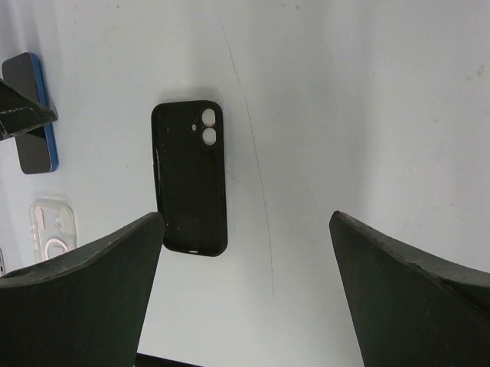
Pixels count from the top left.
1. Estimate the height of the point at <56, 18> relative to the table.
0.0 cm
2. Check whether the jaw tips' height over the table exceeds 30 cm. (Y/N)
N
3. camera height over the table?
25.3 cm
